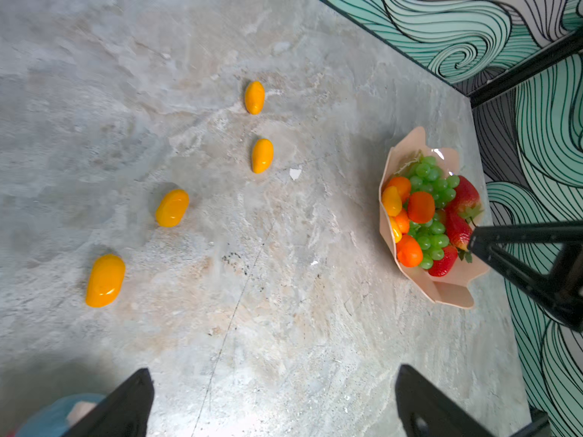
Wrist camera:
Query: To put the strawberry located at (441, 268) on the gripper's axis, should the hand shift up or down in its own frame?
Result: Down.
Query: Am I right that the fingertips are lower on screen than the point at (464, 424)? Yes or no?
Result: No.
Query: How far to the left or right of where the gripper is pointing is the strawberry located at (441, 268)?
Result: 24 cm right.
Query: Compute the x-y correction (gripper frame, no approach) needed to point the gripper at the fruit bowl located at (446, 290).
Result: 24 cm right; 15 cm down.
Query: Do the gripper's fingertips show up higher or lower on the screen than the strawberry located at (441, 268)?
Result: Lower.
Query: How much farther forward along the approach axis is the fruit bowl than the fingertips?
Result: About 23 cm.
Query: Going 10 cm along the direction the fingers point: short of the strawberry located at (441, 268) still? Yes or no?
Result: Yes.
